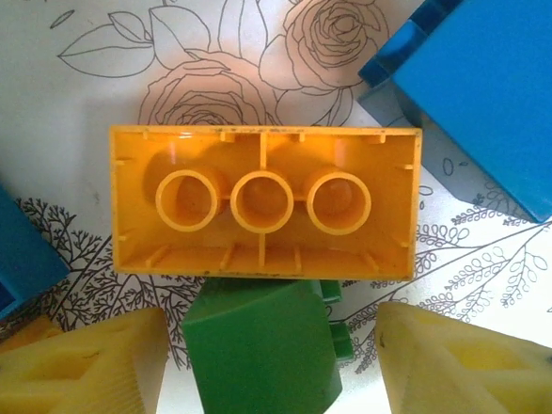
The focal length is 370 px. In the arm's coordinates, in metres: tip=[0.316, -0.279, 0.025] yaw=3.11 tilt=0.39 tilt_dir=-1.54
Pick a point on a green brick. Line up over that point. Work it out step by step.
Green brick: pixel (261, 349)
Spot straight below the gripper: (271, 322)
Error right in the picture ≈ -0.001 m
Error up in the picture ≈ 0.002 m
Picture right, in the arm's axes = (cos(yaw), sin(yaw)) = (cos(3.11), sin(3.11)) = (-1.000, 0.032)
Picture up, in the arm's axes = (-sin(yaw), cos(yaw)) = (-0.032, -1.000)
Move = error right × picture right + error up × picture up = -0.001 × (-1.000, 0.032) + 0.002 × (-0.032, -1.000) = (0.001, -0.002) m
New position = tip + move = (0.316, -0.279) + (0.001, -0.002) = (0.317, -0.281) m
Length of the move = √(0.001² + (-0.002)²) = 0.002 m
Already lined up (within 0.02 m)? 0.002 < 0.02, so yes
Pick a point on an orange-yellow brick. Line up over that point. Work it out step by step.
Orange-yellow brick: pixel (266, 203)
Spot straight below the gripper: (271, 322)
Error right in the picture ≈ 0.000 m
Error up in the picture ≈ 0.031 m
Picture right, in the arm's axes = (cos(yaw), sin(yaw)) = (cos(3.11), sin(3.11)) = (-1.000, 0.032)
Picture up, in the arm's axes = (-sin(yaw), cos(yaw)) = (-0.032, -1.000)
Move = error right × picture right + error up × picture up = 0.000 × (-1.000, 0.032) + 0.031 × (-0.032, -1.000) = (-0.001, -0.031) m
New position = tip + move = (0.316, -0.279) + (-0.001, -0.031) = (0.315, -0.310) m
Length of the move = √((-0.001)² + (-0.031)²) = 0.031 m
Already lined up (within 0.02 m)? 0.031 ≥ 0.02, so no
